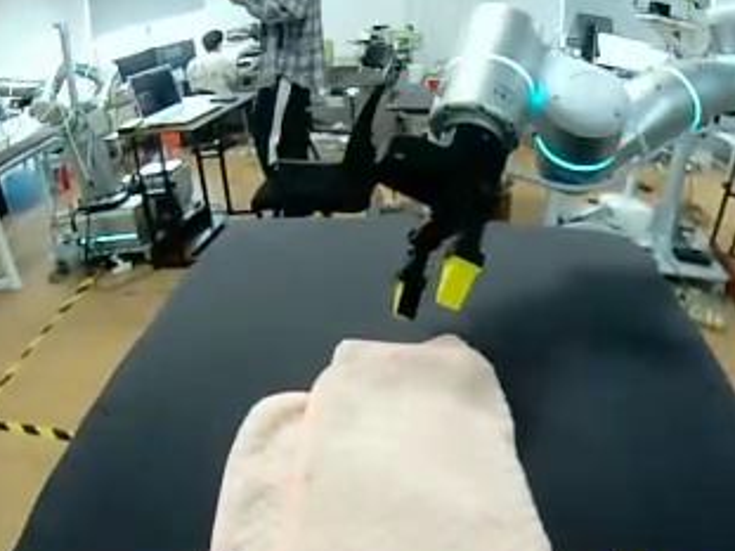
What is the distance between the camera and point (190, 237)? Approx. 2.419 metres.
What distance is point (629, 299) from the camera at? Approx. 0.576 metres.
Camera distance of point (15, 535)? Approx. 1.016 metres.
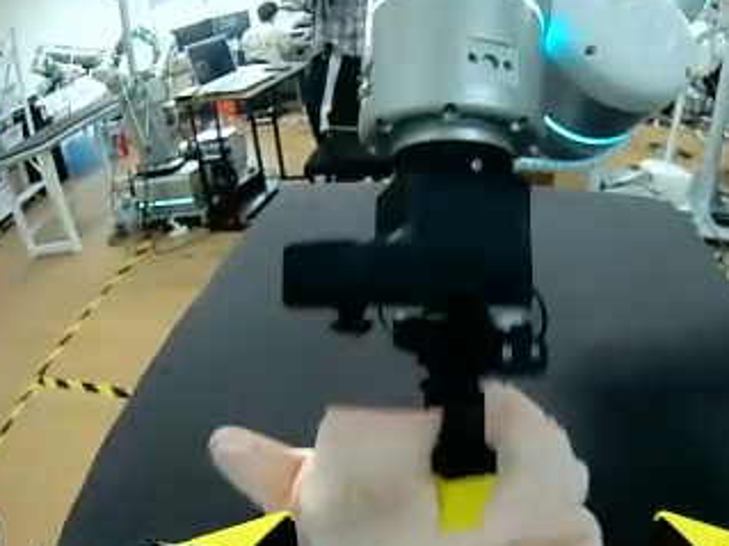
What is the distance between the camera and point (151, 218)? Approx. 2.424 metres.
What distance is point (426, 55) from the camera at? Approx. 0.196 metres.
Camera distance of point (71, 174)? Approx. 3.705 metres.
